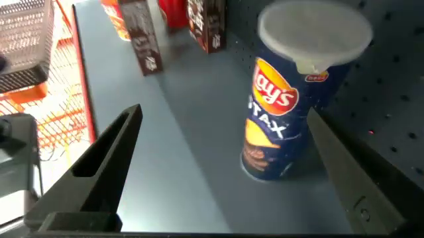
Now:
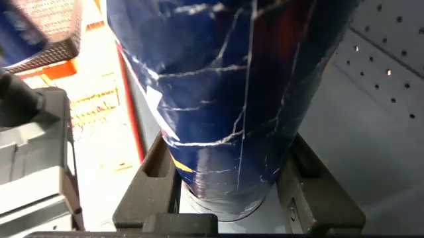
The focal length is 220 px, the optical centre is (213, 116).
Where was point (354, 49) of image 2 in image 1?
hidden
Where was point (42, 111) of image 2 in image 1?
[9, 137]
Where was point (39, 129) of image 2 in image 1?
[5, 155]
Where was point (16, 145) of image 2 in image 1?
out of view
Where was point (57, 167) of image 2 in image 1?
[23, 192]
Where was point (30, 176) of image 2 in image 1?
out of view
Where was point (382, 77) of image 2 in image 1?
hidden
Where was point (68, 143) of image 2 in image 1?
[34, 166]
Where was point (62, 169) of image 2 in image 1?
[28, 193]
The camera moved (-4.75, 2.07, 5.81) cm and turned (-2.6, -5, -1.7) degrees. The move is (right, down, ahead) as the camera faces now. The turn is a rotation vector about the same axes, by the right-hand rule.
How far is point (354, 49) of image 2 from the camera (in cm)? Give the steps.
Same point in image 1: hidden, so can't triangulate
Depth ≈ 26.5 cm
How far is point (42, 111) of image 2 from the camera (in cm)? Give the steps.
Same point in image 1: (9, 137)
Lens distortion: small
Without the rotation = (9, 137) rotated by (2.6, 5, 1.7) degrees = (42, 120)
Disparity in y = 120 − 111 = 9 px, too small to triangulate
Depth ≈ 42.2 cm
